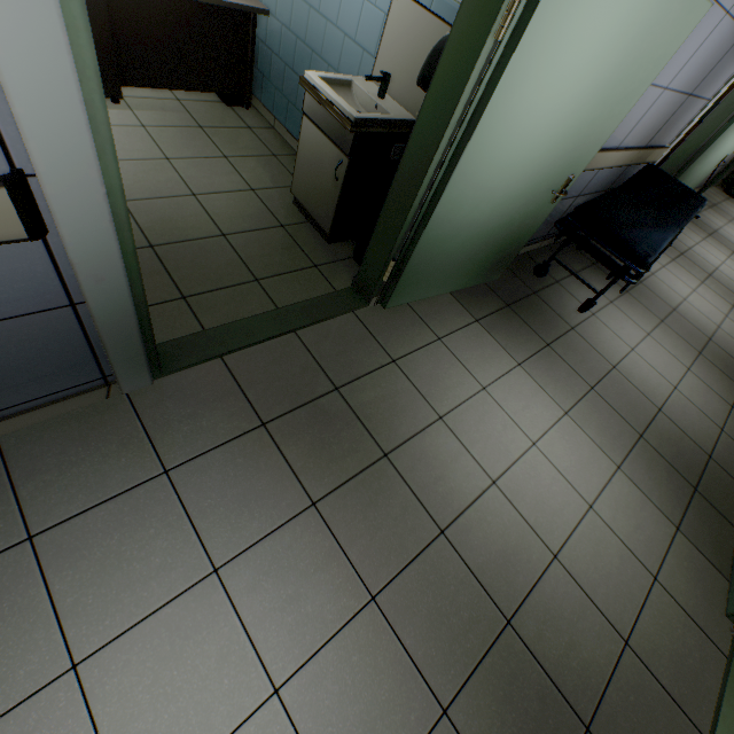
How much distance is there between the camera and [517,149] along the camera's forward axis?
6.91 ft

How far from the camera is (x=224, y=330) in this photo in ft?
7.30

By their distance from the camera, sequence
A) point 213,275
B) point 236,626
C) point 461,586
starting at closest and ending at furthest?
point 236,626 < point 461,586 < point 213,275

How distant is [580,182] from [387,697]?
14.0ft

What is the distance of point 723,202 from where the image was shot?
8953mm

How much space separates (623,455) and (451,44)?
9.30ft

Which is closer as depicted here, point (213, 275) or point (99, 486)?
point (99, 486)

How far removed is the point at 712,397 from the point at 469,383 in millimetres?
2833

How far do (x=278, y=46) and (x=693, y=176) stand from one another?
666 centimetres

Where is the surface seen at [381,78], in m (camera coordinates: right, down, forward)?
(0.10, -1.99, 2.53)

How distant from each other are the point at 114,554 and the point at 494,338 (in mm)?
2797

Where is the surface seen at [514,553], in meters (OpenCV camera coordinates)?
(0.81, 1.03, 2.02)

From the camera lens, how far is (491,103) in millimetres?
1726

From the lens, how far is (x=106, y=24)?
112 inches

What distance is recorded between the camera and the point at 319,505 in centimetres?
184

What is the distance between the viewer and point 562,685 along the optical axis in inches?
67.8

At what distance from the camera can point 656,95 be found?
307 cm

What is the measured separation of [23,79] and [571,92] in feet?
7.67

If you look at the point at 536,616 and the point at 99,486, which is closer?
the point at 99,486

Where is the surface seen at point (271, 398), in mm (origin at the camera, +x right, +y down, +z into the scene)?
(-547, 180, 2096)

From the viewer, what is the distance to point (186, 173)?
302 cm

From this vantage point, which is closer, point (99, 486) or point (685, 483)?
point (99, 486)

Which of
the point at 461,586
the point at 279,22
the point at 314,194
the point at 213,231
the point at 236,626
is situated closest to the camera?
the point at 236,626
